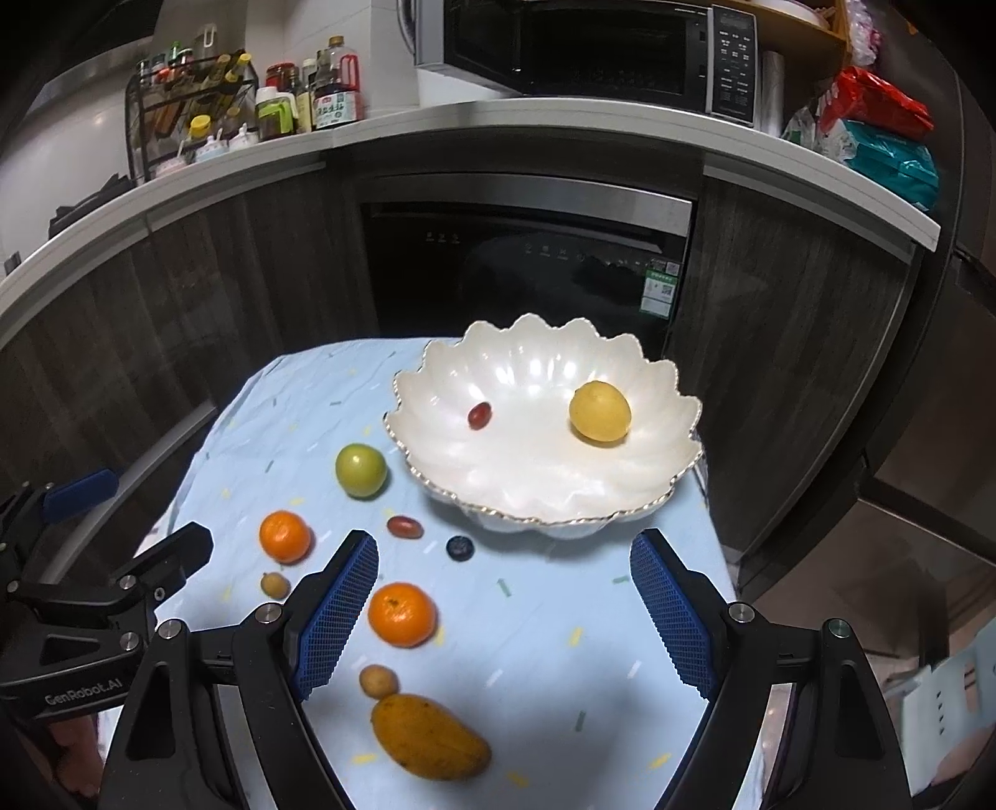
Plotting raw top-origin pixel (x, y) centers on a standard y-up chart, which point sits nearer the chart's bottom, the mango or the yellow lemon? the yellow lemon
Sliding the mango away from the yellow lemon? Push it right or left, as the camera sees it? left
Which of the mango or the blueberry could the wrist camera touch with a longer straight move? the blueberry
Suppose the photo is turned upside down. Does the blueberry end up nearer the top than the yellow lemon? yes
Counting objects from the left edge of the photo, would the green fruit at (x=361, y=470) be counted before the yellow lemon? yes
